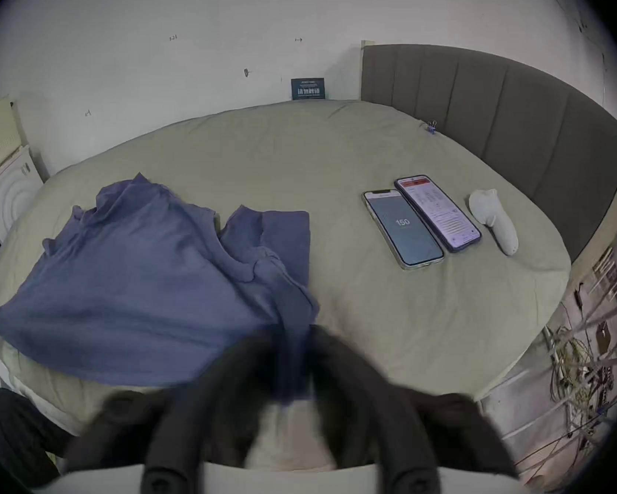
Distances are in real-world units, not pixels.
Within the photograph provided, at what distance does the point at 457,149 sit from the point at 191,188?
1.978 feet

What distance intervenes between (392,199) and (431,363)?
0.235 m

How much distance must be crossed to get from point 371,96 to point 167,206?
0.947m

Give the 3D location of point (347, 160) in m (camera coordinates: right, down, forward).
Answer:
(0.079, -0.169, 0.384)

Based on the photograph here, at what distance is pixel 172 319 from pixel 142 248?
0.125 m

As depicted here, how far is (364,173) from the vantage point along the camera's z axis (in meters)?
0.353

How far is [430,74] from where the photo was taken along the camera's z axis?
417 mm

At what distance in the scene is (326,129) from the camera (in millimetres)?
503

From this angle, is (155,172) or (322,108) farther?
(322,108)

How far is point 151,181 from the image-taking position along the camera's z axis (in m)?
0.360

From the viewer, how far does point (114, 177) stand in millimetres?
401

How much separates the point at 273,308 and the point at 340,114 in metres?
0.667

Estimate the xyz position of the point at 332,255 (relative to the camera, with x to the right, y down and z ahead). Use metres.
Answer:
(0.028, 0.010, 0.243)

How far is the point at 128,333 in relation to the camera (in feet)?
0.543

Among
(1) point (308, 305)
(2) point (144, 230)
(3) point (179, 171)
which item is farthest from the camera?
(3) point (179, 171)

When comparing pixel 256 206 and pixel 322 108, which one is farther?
pixel 322 108

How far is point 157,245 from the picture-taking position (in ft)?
0.778

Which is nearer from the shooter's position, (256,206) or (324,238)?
(324,238)

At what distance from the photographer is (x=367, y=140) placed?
17.57 inches

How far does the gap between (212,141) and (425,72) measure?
0.683 metres

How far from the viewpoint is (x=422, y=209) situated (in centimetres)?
28.9

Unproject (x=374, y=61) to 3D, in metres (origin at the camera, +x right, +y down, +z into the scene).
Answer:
(0.312, -0.808, 0.661)

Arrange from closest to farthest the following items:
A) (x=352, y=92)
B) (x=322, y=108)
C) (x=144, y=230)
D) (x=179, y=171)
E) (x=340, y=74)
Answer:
(x=144, y=230) < (x=179, y=171) < (x=322, y=108) < (x=340, y=74) < (x=352, y=92)
